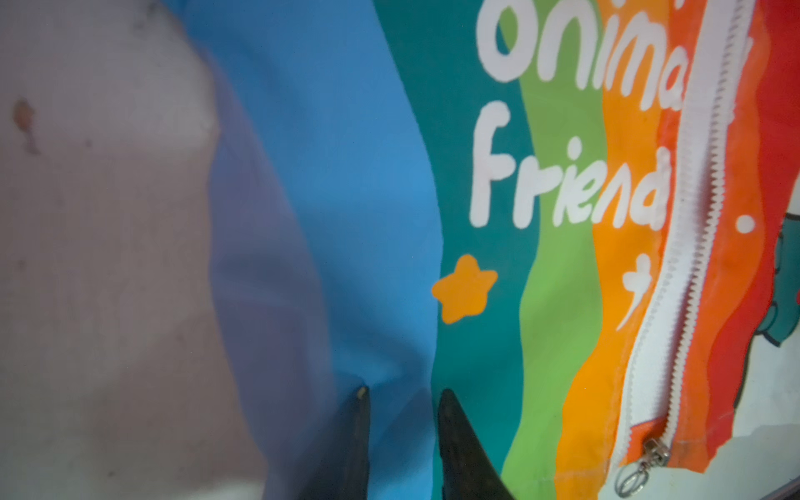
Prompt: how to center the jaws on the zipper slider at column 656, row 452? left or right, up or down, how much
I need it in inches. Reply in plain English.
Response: The alignment correction needed for the zipper slider at column 656, row 452 in the gripper's frame is 6 inches right and 3 inches down.

